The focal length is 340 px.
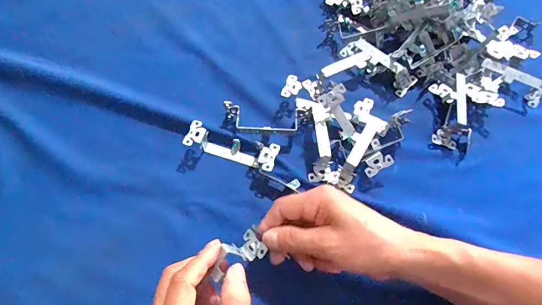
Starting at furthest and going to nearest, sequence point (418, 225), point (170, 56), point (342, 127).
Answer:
point (170, 56)
point (342, 127)
point (418, 225)

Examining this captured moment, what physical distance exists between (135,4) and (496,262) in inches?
21.49

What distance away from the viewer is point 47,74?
0.43 meters

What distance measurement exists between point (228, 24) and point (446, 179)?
353mm

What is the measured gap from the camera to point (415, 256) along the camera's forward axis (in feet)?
0.94

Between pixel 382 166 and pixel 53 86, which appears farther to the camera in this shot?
pixel 53 86

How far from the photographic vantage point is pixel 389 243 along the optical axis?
0.950 feet

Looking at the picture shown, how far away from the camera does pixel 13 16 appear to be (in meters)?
0.49

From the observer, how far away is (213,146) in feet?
1.34

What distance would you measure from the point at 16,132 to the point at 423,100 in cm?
50.2

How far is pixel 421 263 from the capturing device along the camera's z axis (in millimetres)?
287

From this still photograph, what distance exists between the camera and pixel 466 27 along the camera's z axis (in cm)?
45.0

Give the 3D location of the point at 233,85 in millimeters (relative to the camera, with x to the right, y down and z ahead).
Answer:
(-50, -89, 448)

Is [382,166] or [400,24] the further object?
[400,24]

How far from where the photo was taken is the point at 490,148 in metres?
0.42

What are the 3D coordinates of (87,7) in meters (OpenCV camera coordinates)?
(-0.276, -0.217, 0.500)

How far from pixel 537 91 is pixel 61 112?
59.2 cm

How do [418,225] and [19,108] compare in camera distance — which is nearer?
[418,225]

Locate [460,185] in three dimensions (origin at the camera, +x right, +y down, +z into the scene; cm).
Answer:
(21.7, 3.8, 39.9)

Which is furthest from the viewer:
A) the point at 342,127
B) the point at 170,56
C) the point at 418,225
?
the point at 170,56

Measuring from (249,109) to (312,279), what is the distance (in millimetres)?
213

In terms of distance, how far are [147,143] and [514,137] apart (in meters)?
0.45

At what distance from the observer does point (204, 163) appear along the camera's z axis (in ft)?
1.31
